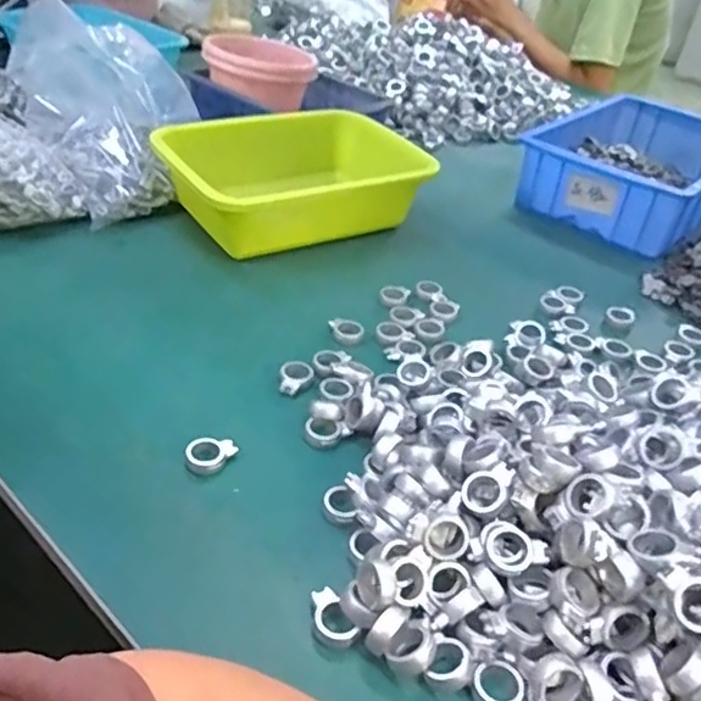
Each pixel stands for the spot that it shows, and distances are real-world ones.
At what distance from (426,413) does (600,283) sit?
0.34 m

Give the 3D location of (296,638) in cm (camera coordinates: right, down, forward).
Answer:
(-2.9, 15.4, 35.8)

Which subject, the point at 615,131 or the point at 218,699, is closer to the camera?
the point at 218,699

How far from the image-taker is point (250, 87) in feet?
2.95

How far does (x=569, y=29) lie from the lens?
1.39m

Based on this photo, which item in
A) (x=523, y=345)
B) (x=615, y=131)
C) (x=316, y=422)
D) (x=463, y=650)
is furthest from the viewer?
(x=615, y=131)

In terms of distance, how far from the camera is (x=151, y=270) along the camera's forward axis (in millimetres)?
635

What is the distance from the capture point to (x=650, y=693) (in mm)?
325

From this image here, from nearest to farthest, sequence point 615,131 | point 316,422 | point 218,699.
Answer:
point 218,699 < point 316,422 < point 615,131

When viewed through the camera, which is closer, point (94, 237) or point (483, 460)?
point (483, 460)

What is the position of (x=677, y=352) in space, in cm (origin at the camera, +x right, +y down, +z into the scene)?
(28.7, 0.3, 61.1)

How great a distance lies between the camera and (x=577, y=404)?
46.8cm

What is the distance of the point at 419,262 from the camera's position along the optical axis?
0.73m

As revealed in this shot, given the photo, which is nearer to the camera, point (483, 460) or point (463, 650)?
point (463, 650)

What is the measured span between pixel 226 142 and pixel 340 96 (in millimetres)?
246

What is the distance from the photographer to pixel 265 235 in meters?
0.67

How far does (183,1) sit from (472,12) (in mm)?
576

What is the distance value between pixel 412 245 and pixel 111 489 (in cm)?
43.8

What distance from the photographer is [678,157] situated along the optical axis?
94.5 centimetres

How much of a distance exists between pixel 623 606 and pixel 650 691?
1.61 inches

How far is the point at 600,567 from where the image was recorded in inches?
14.24

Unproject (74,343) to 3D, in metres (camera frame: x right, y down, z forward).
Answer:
(-0.224, -0.006, 0.550)

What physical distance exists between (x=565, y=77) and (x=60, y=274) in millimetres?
1088
